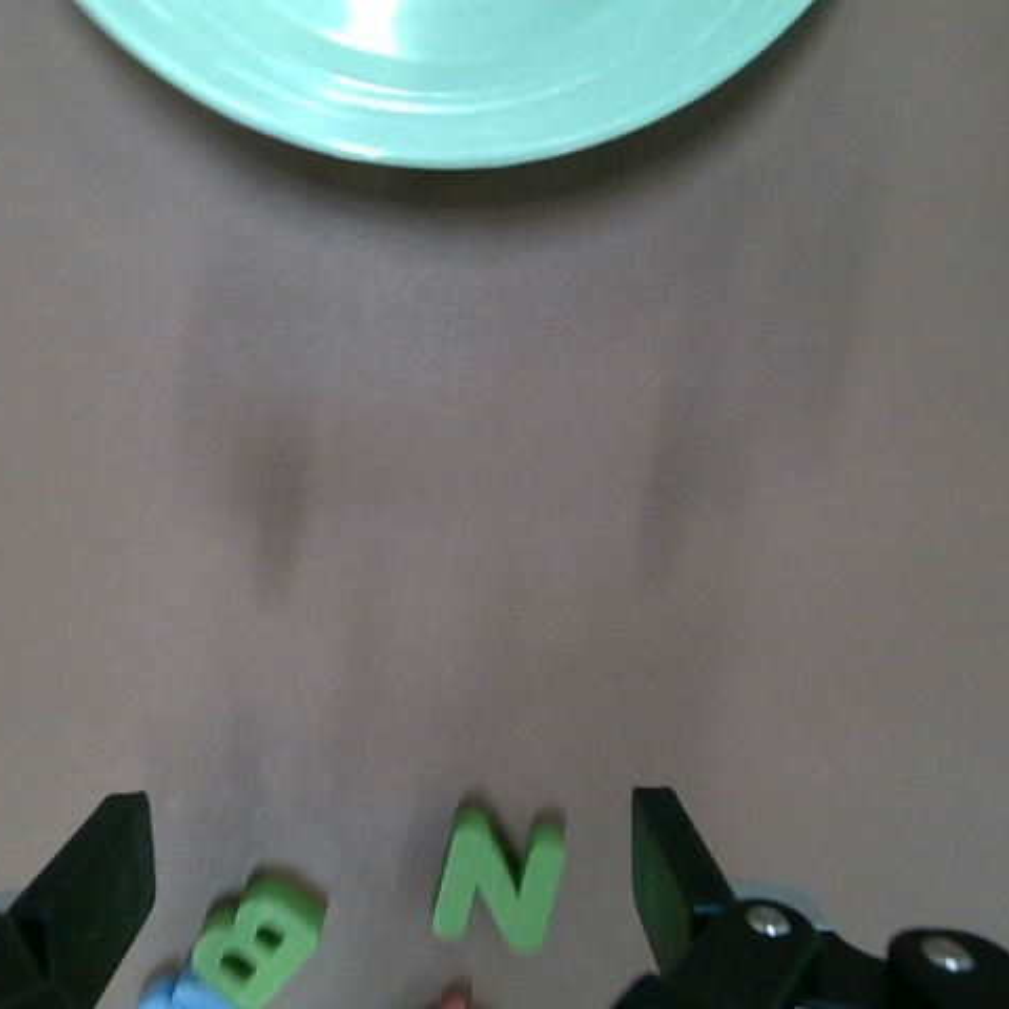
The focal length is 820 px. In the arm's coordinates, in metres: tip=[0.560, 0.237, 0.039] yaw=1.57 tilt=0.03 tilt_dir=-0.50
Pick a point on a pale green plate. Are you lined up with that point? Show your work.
Pale green plate: pixel (392, 83)
Where the gripper would land: (405, 713)
Offset right in the picture ≈ 0.001 m
Offset up in the picture ≈ 0.148 m
Picture right, in the arm's axes = (cos(yaw), sin(yaw)) = (cos(1.57), sin(1.57)) = (0.001, 1.000)
Picture up, in the arm's axes = (-sin(yaw), cos(yaw)) = (-1.000, 0.001)
Move = offset right · picture right + offset up · picture up = 0.001 · (0.001, 1.000) + 0.148 · (-1.000, 0.001) = (-0.148, 0.001) m
Target = tip + move = (0.560, 0.237) + (-0.148, 0.001) = (0.412, 0.238) m
Length of the move = √((-0.148)² + 0.001²) = 0.148 m
Lined up (within 0.02 m)? 0.148 ≥ 0.02, so no
